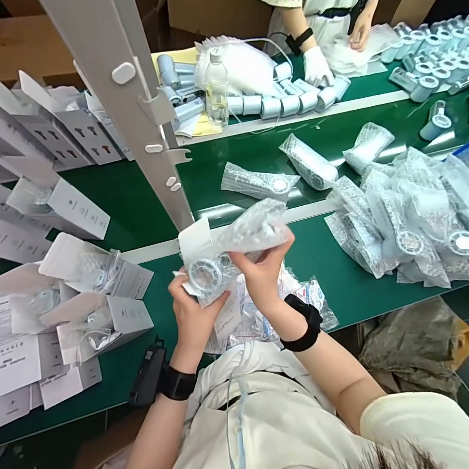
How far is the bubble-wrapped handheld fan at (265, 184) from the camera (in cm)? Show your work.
Edges: (222, 175), (292, 189)
Real size ≈ 19.9 cm
Size in pixels = sqrt((292 - 222)^2 + (189 - 175)^2) = 71 px
Focal length ≈ 220 px
Depth = focal length * real size / size in pixels = 220 * 19.9 / 71 = 61.7 cm
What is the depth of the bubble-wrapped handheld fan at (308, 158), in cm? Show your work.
Edges: (282, 142), (333, 185)
Real size ≈ 20.0 cm
Size in pixels = sqrt((333 - 282)^2 + (185 - 142)^2) = 67 px
Depth = focal length * real size / size in pixels = 220 * 20.0 / 67 = 65.7 cm
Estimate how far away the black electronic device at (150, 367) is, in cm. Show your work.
Edges: (163, 339), (138, 407)
Real size ≈ 10.2 cm
Size in pixels = sqrt((163 - 138)^2 + (407 - 339)^2) = 72 px
Depth = focal length * real size / size in pixels = 220 * 10.2 / 72 = 31.2 cm
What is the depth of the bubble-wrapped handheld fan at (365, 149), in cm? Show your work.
Edges: (384, 127), (349, 165)
Real size ≈ 16.3 cm
Size in pixels = sqrt((384 - 349)^2 + (165 - 127)^2) = 52 px
Depth = focal length * real size / size in pixels = 220 * 16.3 / 52 = 69.0 cm
